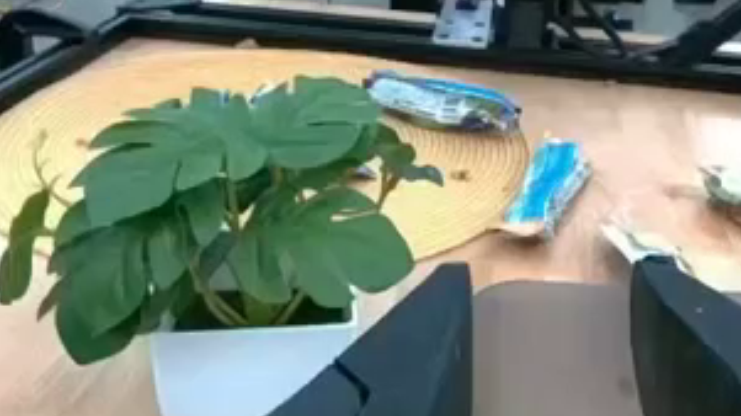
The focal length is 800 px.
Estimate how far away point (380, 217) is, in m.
0.245
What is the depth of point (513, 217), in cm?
44.7
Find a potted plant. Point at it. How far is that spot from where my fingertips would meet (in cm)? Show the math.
Where the fingertips would meet: at (545, 285), depth ≈ 11.0 cm
Potted plant: at (222, 237), depth ≈ 22.3 cm
Forward = object depth - fingertip depth = 22.3 - 11.0 = 11.3 cm
Right of the fingertips ≈ -8.0 cm
Down from the fingertips ≈ 0.7 cm
Distance = √(forward² + right² + down²) = √(11.3² + (-8.0)² + 0.7²) = 13.9 cm
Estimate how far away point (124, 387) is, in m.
0.321
